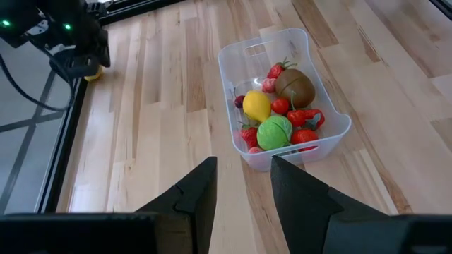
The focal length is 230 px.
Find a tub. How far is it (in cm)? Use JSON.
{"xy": [282, 99], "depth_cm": 33.8}
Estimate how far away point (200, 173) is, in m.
0.09
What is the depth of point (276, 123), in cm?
30.4
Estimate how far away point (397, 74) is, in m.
0.36
